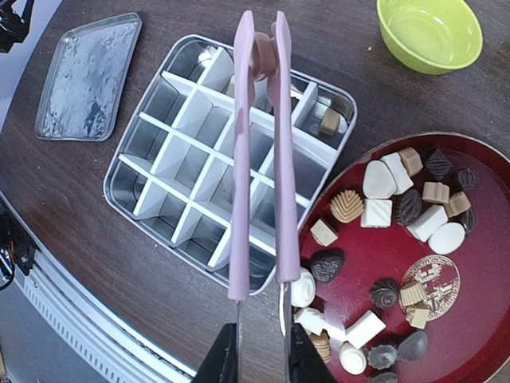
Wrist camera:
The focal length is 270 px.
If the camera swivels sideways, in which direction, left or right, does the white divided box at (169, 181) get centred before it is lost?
left
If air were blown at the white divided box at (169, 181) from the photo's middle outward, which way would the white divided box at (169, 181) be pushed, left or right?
left
